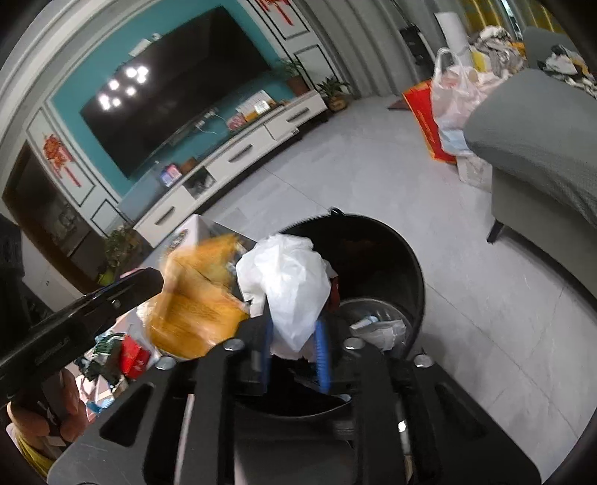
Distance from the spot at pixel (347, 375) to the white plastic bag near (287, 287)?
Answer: approx 5.1 cm
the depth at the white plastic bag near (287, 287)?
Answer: It's 10.8 cm away.
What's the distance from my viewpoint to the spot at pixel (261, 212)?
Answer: It's roughly 130.9 cm from the lens.
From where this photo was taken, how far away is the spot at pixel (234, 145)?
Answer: About 168.7 cm from the camera.
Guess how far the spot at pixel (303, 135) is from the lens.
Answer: Looks like 189.4 cm.
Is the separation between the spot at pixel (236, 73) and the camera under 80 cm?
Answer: no
